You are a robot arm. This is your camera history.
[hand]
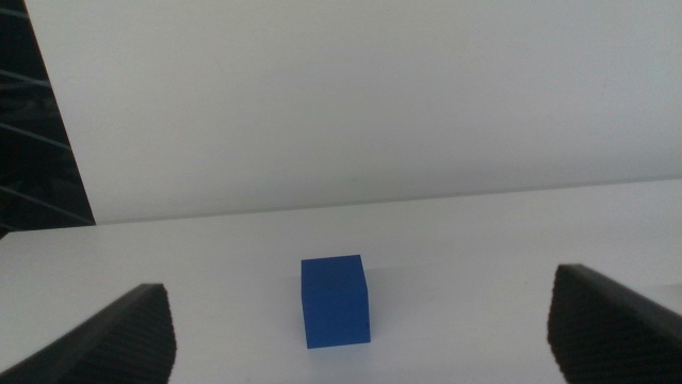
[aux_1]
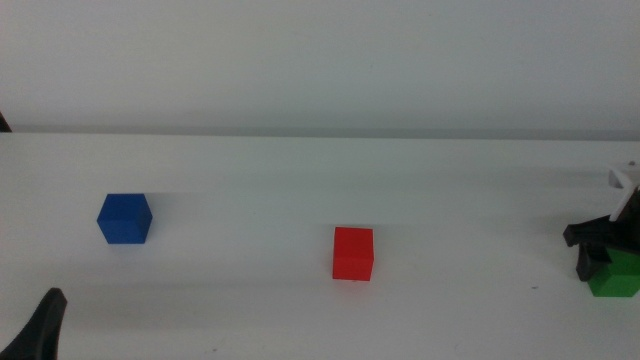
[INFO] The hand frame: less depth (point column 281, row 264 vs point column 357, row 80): point column 281, row 264
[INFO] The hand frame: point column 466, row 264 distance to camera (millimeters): 468
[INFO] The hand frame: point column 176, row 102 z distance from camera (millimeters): 564
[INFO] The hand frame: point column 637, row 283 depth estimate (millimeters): 426
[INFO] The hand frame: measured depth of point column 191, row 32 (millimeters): 534
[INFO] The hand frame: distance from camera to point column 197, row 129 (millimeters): 580
